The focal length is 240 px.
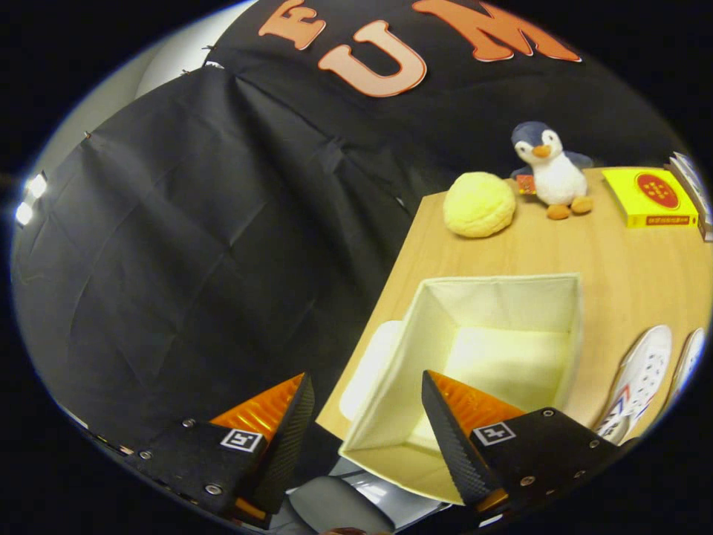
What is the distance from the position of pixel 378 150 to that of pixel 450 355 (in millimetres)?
877

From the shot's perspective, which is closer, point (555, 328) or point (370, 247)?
point (555, 328)

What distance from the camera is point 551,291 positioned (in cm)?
19.3

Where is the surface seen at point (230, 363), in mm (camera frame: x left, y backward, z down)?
(479, -766, 410)

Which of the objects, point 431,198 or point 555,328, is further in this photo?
point 431,198

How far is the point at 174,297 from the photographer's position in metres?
0.664

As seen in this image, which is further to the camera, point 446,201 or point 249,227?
point 249,227

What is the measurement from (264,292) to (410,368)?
717mm

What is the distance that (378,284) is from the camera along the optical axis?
118.3cm

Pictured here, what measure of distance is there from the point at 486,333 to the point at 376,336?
0.261 m

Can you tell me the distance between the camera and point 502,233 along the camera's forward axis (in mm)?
459

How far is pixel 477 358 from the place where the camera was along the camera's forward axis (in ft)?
1.034

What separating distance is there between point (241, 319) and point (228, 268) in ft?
0.718

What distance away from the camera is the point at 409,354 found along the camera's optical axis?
287 mm

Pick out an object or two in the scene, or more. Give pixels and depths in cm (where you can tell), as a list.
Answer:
- cream fabric storage box (414,327): 29.5 cm
- wooden table (629,275)
- yellow box (650,197)
- round yellow plush (480,204): 42.3 cm
- penguin toy (551,172): 32.1 cm

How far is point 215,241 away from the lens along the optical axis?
75.6 cm

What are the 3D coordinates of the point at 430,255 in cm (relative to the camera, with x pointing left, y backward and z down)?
(-18.2, -58.4, -3.4)

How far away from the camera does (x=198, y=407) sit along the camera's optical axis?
0.655 m
